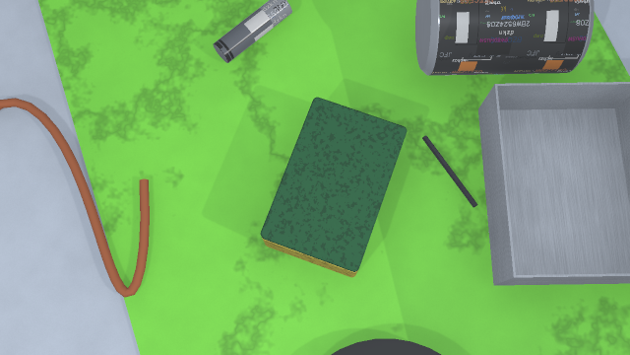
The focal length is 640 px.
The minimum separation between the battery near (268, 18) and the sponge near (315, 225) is 7.4cm.
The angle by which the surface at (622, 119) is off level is 90°.
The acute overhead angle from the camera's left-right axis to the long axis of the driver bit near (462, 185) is 57°.
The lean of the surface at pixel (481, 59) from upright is 18°.
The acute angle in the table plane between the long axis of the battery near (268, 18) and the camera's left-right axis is 42°.
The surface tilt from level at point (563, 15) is 23°.
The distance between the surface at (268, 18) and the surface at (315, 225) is 16.9cm.
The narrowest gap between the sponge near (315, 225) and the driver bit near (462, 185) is 1.7cm.
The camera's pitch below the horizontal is 74°.
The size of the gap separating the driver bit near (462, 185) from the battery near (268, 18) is 14.1cm.
